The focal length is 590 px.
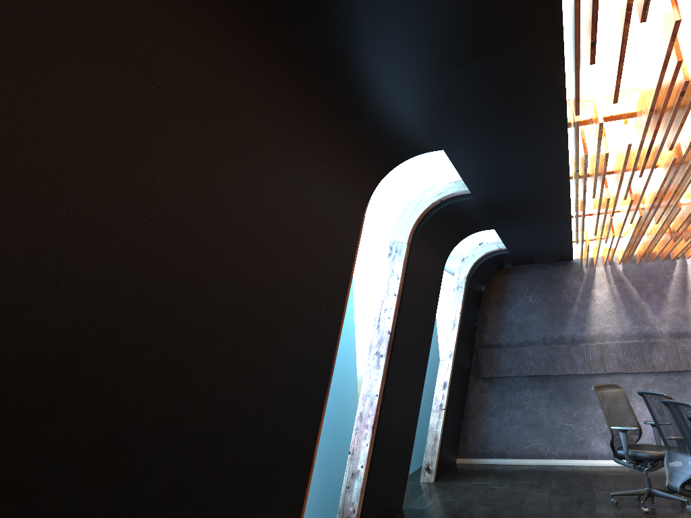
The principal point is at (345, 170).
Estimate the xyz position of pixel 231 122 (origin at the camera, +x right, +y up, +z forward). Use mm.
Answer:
(-532, 224, 2767)

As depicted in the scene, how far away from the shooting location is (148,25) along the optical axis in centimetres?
218

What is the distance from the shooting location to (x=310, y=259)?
3708mm

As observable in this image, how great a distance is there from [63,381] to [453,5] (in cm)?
215

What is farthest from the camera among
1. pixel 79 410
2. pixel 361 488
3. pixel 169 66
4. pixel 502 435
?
pixel 502 435

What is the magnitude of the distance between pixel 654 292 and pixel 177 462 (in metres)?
8.63

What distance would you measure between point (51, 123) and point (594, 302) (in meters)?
9.35

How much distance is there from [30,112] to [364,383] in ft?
14.5

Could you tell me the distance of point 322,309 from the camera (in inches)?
156

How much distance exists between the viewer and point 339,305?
13.9ft

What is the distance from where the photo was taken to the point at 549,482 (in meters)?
7.74

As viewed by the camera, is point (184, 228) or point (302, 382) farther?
point (302, 382)

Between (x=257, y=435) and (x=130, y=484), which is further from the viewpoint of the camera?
(x=257, y=435)

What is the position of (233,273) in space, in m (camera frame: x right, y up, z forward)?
(-0.55, -0.51, 2.92)

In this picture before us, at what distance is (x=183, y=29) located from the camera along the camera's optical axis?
2.32 metres

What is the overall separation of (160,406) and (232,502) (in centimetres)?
102

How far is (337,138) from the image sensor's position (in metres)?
3.67

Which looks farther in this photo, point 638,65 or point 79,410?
point 638,65

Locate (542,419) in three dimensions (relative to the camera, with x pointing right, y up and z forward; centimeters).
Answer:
(308, -390, 927)

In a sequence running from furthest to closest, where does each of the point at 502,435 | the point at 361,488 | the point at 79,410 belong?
1. the point at 502,435
2. the point at 361,488
3. the point at 79,410

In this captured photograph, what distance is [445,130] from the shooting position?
4.04 m

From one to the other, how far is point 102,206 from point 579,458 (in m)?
9.17

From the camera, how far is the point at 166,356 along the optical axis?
2513 mm
